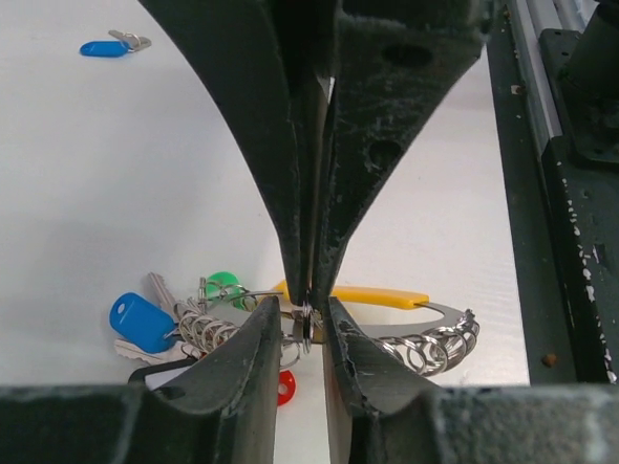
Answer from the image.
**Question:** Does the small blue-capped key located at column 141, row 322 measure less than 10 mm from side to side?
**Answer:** no

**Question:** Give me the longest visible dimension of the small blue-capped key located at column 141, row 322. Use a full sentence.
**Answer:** Lengthwise, the small blue-capped key located at column 141, row 322 comes in at around 37 mm.

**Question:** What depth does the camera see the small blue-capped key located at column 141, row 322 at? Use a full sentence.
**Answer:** Relative to the camera, the small blue-capped key located at column 141, row 322 sits at a depth of 233 mm.

